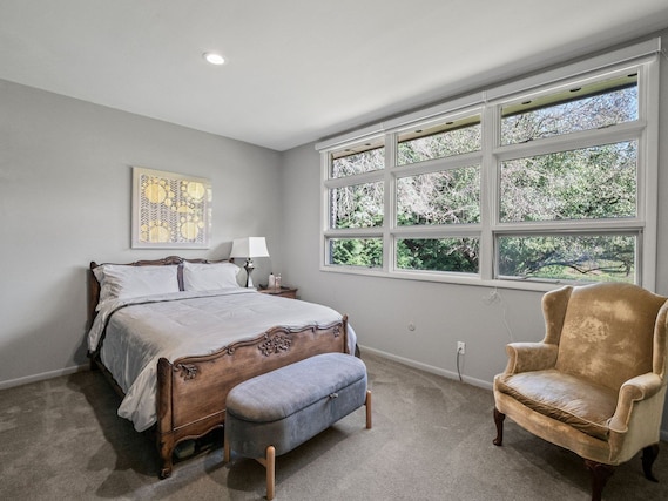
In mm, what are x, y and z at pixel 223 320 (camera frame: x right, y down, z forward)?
(-778, 497, 2386)

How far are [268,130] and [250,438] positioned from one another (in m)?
3.37

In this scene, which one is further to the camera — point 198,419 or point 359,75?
point 359,75

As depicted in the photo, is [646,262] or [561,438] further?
[646,262]

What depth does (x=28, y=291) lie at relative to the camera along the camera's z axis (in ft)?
9.86

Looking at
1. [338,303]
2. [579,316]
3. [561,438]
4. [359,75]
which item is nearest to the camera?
[561,438]

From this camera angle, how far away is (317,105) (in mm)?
3338

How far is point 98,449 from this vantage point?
204cm

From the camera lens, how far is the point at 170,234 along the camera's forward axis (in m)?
3.81

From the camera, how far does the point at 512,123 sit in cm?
285

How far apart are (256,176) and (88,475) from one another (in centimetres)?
358

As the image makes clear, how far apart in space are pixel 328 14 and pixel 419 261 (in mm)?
2339

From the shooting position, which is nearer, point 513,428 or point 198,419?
point 198,419

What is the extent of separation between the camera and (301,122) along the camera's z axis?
3799 millimetres

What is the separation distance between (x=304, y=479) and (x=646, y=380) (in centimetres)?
179

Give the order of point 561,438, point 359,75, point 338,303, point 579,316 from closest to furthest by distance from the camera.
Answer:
1. point 561,438
2. point 579,316
3. point 359,75
4. point 338,303

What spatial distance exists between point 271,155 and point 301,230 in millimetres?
1163

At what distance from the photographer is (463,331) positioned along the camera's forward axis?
303cm

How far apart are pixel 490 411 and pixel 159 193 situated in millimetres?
3775

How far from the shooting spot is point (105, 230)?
3401 mm

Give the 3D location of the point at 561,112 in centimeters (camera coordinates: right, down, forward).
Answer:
(178, -108, 260)

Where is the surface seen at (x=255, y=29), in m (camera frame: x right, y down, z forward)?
(-0.51, -1.43, 2.19)

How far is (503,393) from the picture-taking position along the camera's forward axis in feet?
6.59
